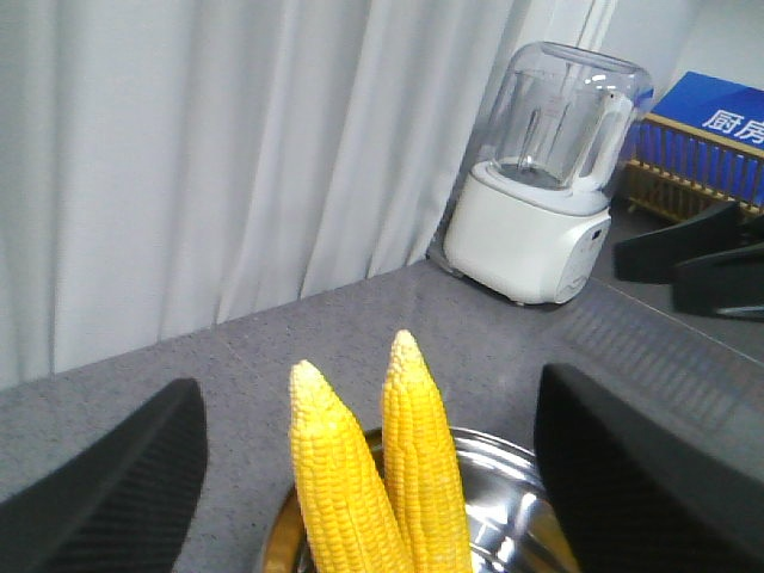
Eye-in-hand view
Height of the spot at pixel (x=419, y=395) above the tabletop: 0.18 m.
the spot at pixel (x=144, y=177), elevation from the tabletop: 0.20 m.
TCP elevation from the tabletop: 0.33 m.
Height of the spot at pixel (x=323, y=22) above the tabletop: 0.34 m.
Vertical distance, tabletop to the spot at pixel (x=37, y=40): 0.30 m.
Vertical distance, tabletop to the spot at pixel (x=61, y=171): 0.20 m.
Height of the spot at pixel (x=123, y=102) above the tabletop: 0.26 m.
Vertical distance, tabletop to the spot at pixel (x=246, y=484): 0.00 m.
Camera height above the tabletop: 0.41 m.
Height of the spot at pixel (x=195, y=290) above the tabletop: 0.05 m.
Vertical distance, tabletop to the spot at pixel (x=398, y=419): 0.17 m.
